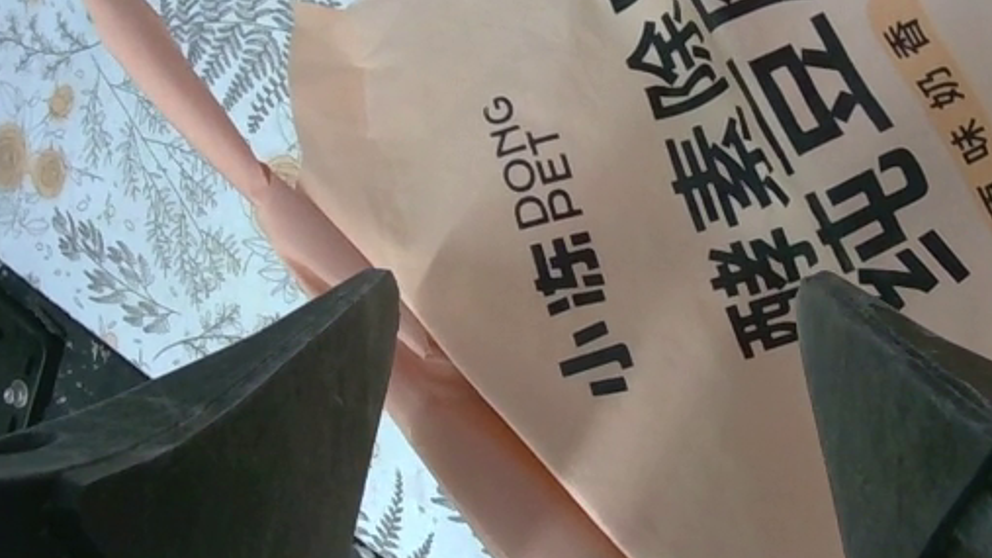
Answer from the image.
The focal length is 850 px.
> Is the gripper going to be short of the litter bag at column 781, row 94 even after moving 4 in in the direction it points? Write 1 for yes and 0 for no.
0
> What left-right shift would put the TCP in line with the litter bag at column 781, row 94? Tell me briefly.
Close to 1.5 in to the right.
